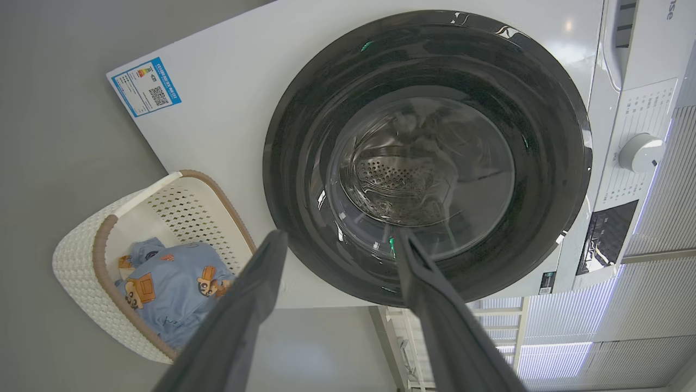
The camera sees the surface at (248, 207) at a depth of 485 millimeters.
The camera sees the surface at (137, 332) at a depth of 303 millimeters.
The camera sees the surface at (389, 223) at a depth of 501 millimeters.
The camera sees the surface at (202, 46) at a depth of 342 millimeters.
The camera sees the surface at (483, 129) at a depth of 357 millimeters.
